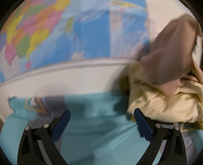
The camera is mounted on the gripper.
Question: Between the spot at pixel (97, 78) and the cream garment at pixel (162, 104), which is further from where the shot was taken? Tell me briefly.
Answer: The spot at pixel (97, 78) is further.

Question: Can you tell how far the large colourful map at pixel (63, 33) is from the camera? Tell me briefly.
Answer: Close to 15.9 centimetres.

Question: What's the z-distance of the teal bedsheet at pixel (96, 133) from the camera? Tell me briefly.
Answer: 19.4 centimetres, roughly.

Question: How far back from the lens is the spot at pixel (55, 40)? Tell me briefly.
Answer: Close to 16.5 centimetres.

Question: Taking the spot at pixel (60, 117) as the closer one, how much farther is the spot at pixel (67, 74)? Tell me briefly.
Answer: 14.2 centimetres.

